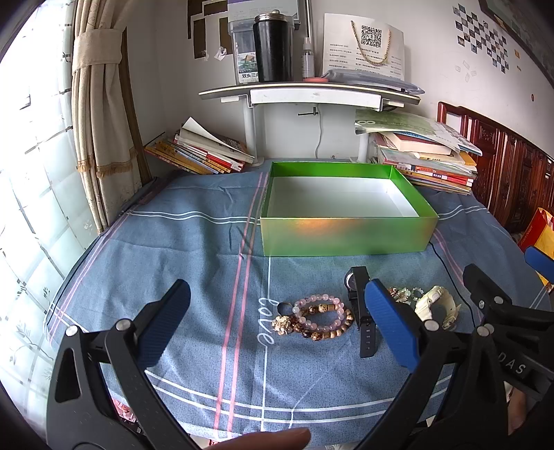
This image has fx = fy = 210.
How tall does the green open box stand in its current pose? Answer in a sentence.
It stands 7.2 cm high.
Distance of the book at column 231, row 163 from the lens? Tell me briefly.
55.6 cm, roughly.
